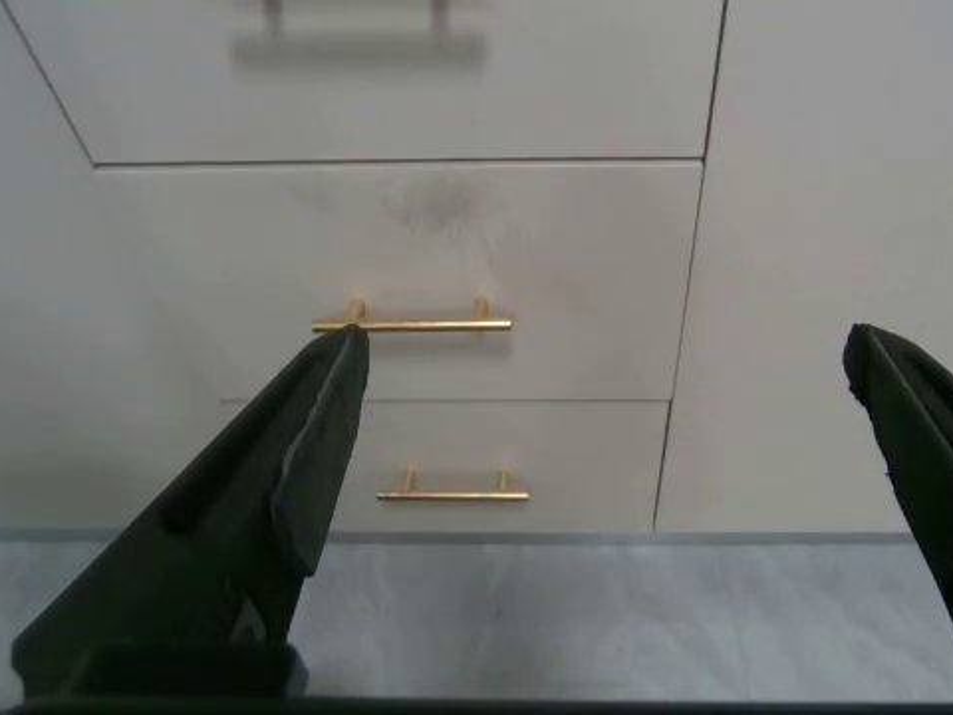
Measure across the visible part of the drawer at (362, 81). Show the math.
Physical span ≈ 39.1 cm
Endpoints: (50, 81), (711, 81)
Apparent span = 711 - 50 = 661 px
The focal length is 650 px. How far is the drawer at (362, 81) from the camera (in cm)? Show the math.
Distance from the camera = focal length * physical span / apparent span = 650 * 39.1 / 661 = 38.4 cm
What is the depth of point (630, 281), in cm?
48.7
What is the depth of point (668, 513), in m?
0.733
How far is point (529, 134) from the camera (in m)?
0.406
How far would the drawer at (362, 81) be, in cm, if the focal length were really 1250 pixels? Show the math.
Distance from the camera = focal length * physical span / apparent span = 1250 * 39.1 / 661 = 73.9 cm
